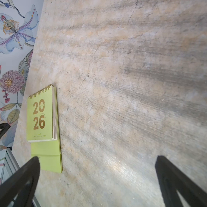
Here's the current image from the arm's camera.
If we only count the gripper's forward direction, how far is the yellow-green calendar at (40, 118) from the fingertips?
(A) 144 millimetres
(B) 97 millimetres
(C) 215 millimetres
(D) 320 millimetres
(C)
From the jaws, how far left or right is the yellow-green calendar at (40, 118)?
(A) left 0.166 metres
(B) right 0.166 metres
(A)
